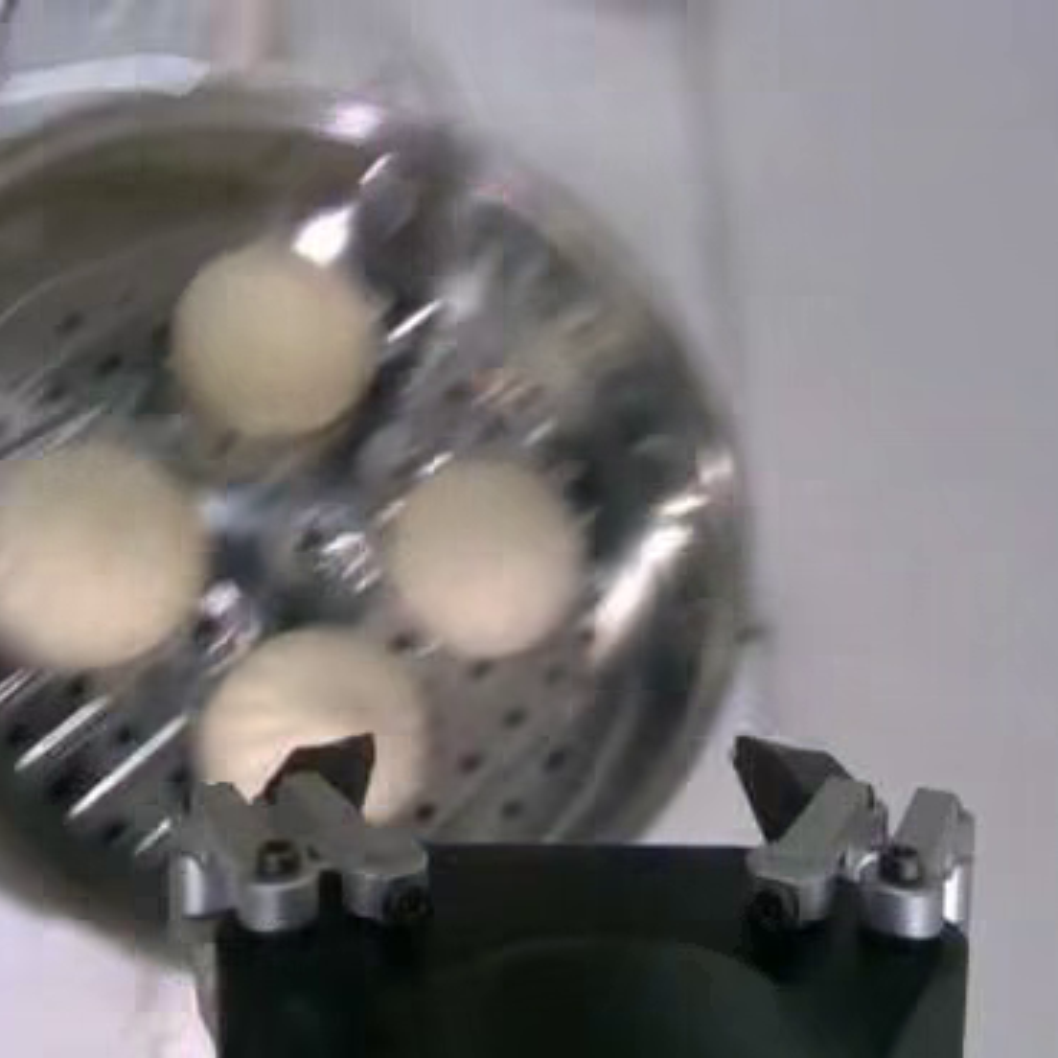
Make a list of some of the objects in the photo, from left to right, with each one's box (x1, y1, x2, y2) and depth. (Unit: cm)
white round bun: [172, 244, 380, 440], 34.5 cm
white round bun: [196, 630, 428, 822], 29.7 cm
white round bun: [385, 460, 584, 658], 33.6 cm

